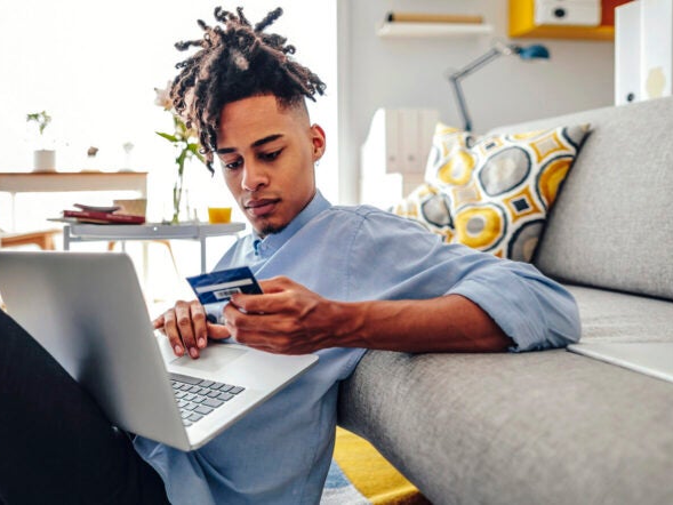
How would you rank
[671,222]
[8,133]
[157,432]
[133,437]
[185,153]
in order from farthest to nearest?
[8,133] > [185,153] > [671,222] > [133,437] > [157,432]

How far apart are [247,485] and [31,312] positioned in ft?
1.10

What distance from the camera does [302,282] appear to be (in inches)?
34.6

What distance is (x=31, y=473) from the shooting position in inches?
26.5

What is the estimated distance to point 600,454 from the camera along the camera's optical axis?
505 millimetres

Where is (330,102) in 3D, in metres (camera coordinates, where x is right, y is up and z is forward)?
(-0.03, 0.85, 3.60)

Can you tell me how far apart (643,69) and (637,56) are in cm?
21

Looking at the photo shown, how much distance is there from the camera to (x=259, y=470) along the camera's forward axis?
0.78m

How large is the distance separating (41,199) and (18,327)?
3152 millimetres

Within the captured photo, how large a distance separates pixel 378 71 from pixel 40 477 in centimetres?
324

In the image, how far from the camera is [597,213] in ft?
4.97

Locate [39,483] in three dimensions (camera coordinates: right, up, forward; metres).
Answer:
(-0.32, -0.25, 0.68)

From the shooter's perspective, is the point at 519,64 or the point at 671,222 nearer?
the point at 671,222

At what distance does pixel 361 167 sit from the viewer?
11.7 feet

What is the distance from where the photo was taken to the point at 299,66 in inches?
39.8

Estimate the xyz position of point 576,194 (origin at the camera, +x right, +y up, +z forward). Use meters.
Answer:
(0.60, 0.15, 1.62)

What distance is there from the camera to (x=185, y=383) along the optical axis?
0.76 metres

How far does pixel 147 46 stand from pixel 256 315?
10.7 ft

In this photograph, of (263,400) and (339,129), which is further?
(339,129)

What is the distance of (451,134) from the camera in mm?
2146

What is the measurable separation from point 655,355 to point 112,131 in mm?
3371

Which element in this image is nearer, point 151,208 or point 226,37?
point 226,37

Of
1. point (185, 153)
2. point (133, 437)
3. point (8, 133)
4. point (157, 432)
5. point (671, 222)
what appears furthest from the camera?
point (8, 133)
